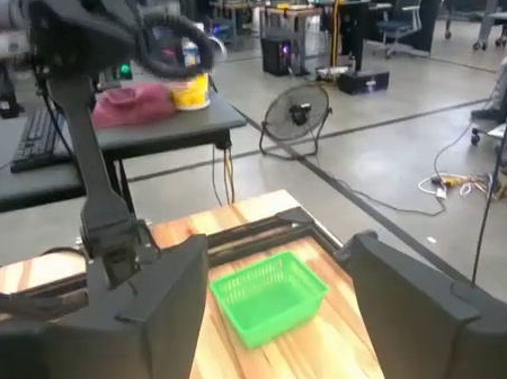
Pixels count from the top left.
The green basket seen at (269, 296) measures 14.9cm across.
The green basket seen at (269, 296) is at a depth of 60.7cm.
